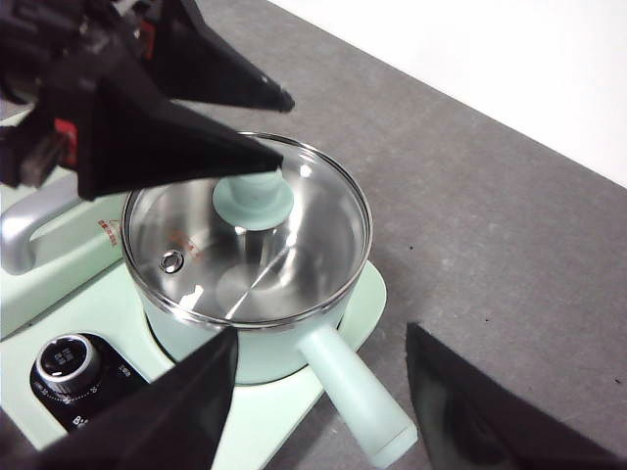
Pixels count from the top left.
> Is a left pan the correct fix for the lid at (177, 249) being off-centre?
yes
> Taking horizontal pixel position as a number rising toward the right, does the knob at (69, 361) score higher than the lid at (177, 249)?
no
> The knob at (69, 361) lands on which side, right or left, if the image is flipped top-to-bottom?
left
